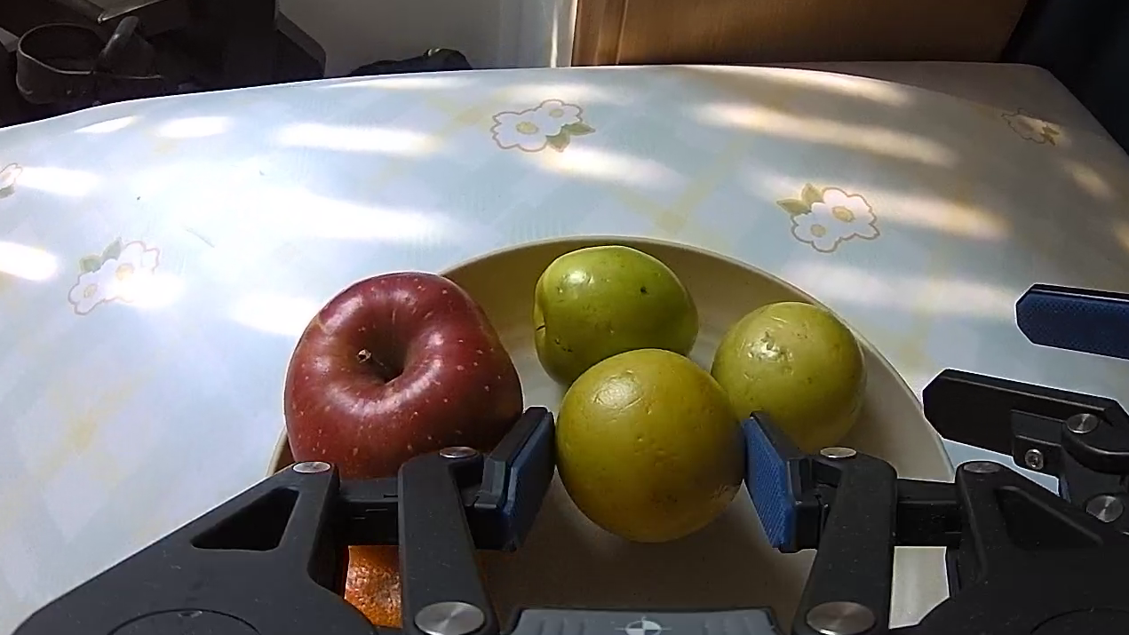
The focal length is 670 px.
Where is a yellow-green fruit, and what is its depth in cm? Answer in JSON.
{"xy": [649, 436], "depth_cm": 13.3}
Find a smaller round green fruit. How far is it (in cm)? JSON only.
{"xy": [600, 300], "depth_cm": 18.3}
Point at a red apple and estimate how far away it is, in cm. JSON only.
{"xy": [398, 369], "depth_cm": 14.6}
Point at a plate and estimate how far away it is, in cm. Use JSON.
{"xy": [570, 560], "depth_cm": 17.2}
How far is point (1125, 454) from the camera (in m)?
0.099
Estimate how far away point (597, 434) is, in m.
0.136
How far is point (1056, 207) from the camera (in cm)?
32.3
